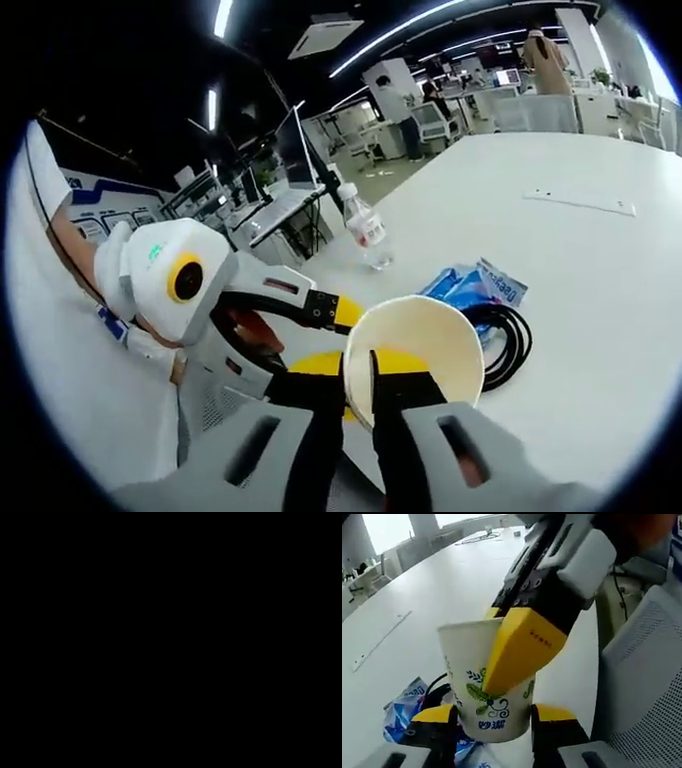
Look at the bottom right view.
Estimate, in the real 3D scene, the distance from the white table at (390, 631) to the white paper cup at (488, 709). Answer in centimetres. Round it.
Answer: 53 centimetres.
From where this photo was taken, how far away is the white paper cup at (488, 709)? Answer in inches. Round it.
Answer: 4 inches.
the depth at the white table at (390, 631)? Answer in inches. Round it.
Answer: 18 inches.
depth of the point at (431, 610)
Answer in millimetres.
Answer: 510 millimetres.
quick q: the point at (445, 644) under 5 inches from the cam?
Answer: Yes.
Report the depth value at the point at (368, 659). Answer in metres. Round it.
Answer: 0.38 metres.
